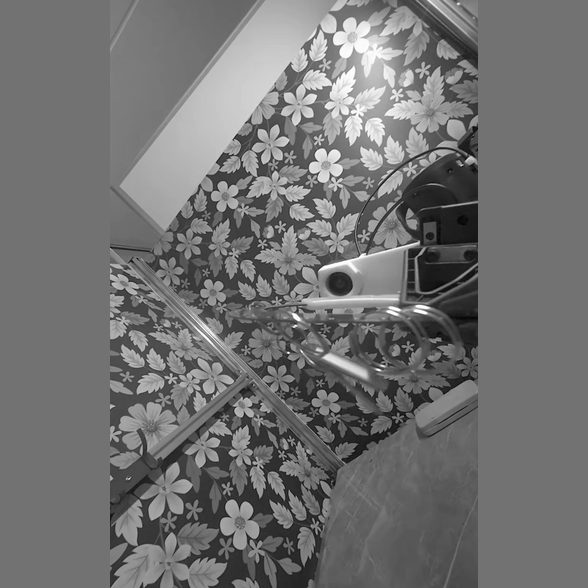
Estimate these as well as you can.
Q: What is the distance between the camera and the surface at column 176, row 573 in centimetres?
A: 39.8
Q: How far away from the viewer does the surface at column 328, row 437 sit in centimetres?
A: 84.3
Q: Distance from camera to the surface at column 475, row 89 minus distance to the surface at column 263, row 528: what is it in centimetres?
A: 14.0
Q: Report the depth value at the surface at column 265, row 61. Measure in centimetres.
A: 90.9
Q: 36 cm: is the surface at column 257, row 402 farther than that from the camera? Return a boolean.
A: true
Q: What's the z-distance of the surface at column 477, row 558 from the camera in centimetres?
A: 32.4
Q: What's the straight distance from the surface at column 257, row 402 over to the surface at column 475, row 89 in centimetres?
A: 100.6
